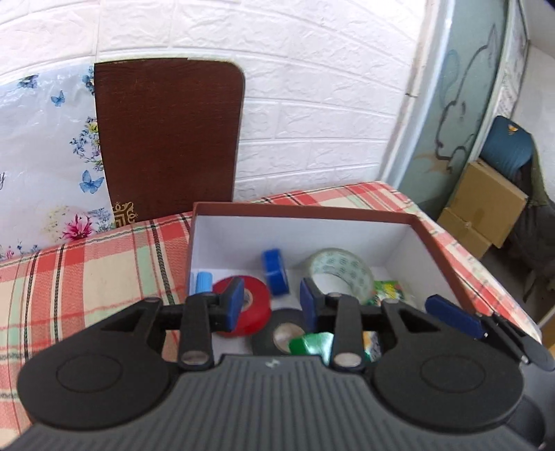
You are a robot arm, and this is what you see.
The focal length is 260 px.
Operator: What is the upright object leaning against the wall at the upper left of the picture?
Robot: A dark brown board
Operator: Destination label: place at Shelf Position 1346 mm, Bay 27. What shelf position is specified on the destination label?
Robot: The specified shelf position is 1346 mm.
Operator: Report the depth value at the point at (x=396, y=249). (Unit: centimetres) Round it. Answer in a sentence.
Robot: From the lens, the point at (x=396, y=249) is about 34 cm away.
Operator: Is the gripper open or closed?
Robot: Open
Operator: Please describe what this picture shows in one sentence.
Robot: A black gripper is positioned in front of an open box holding rolls of tape and other small items, on a checked cloth beside a white brick-patterned wall.
